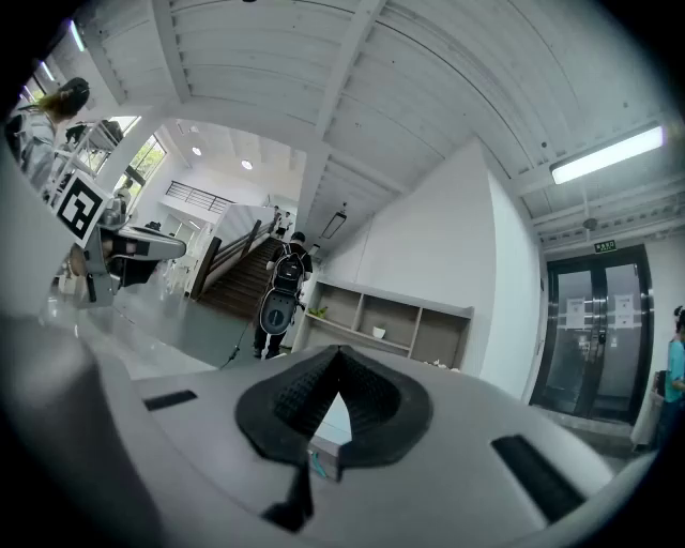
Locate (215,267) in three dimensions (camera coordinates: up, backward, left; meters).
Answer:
(0.024, -3.025, 2.778)

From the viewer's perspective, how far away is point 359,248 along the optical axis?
294.1 cm

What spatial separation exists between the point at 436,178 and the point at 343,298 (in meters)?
1.590

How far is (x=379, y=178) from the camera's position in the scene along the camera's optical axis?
70.19 inches

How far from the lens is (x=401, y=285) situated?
143.7 cm

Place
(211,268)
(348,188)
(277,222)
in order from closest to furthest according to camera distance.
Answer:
(348,188) < (211,268) < (277,222)

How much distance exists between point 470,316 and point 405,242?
1.136m

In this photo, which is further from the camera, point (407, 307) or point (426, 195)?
point (426, 195)

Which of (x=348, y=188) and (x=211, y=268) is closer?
(x=348, y=188)

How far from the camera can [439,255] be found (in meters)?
1.132

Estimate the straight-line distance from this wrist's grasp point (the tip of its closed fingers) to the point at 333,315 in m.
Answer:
0.947

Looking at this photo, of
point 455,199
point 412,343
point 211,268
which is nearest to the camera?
point 412,343

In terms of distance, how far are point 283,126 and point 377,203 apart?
1.800 m

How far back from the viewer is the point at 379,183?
2.149 m

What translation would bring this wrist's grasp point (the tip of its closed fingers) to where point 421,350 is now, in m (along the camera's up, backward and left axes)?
(-0.396, -0.663, -0.438)

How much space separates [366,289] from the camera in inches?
34.27

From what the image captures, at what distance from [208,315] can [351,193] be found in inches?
125.37

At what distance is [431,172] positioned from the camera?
1.550m

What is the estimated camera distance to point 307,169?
6.494 ft

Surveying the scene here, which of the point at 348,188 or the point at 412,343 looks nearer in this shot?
the point at 412,343

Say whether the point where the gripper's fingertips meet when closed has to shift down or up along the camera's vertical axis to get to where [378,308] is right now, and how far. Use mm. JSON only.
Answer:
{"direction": "down", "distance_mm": 190}

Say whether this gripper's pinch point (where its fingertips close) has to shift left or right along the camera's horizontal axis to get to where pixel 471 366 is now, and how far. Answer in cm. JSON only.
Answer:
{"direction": "right", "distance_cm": 64.8}

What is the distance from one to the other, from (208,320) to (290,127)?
2.934 m

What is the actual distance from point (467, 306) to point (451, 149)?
1590mm

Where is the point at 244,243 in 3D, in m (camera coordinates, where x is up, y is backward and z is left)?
(0.739, -4.379, 2.913)

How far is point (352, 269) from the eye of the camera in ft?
9.404

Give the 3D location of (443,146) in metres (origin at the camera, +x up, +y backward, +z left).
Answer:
(1.264, -1.264, -1.053)
